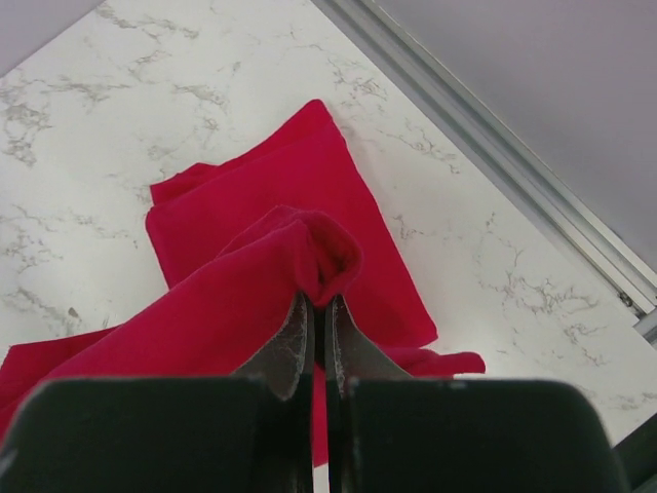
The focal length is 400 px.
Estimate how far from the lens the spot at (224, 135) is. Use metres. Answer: It's 0.427 m away.
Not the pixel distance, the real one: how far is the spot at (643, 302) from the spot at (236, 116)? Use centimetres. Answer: It's about 42.5 cm.
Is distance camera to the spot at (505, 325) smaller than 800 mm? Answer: Yes.
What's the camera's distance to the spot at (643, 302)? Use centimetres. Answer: 34.4 cm, roughly.
